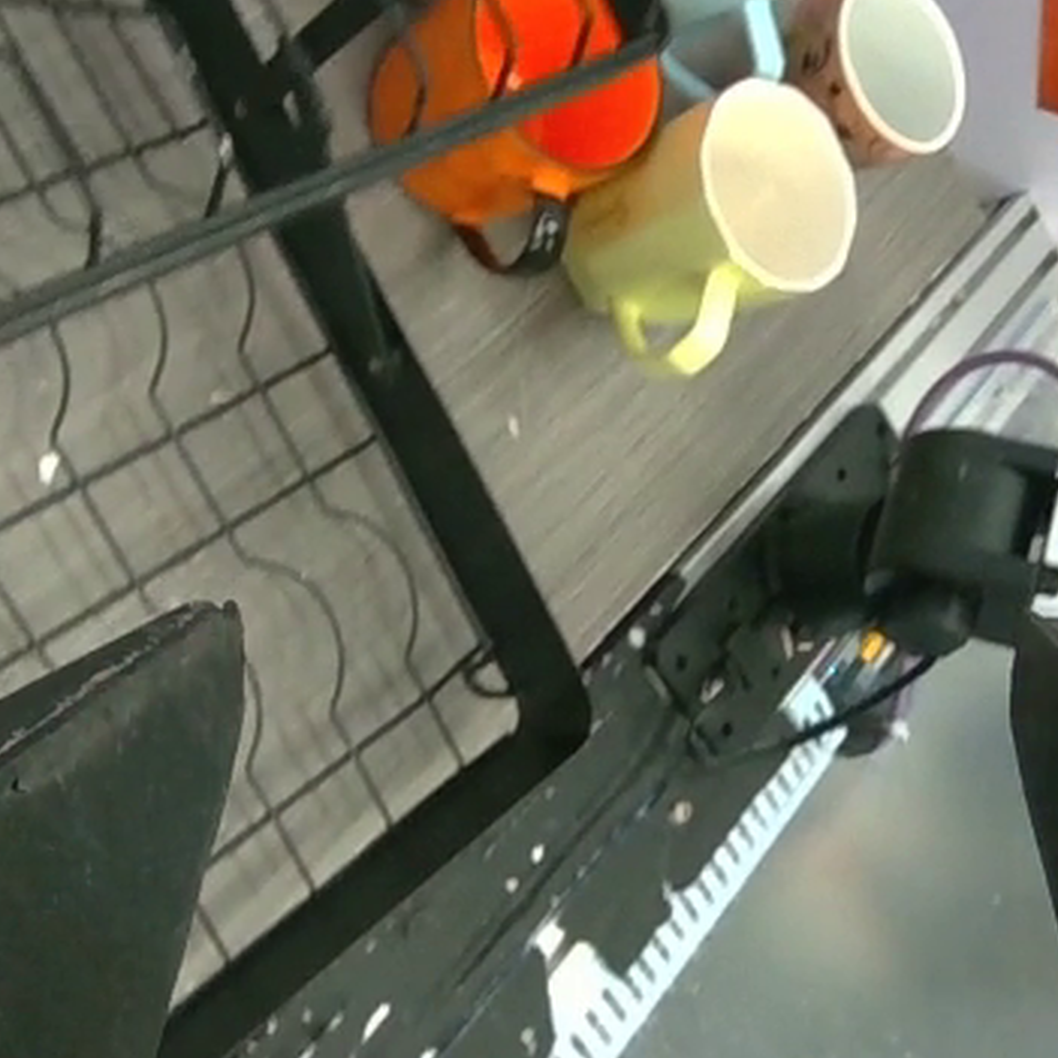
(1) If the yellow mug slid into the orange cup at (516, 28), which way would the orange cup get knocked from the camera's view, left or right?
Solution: Left
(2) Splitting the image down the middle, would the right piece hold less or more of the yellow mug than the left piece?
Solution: More
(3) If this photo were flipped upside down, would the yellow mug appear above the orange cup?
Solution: Yes
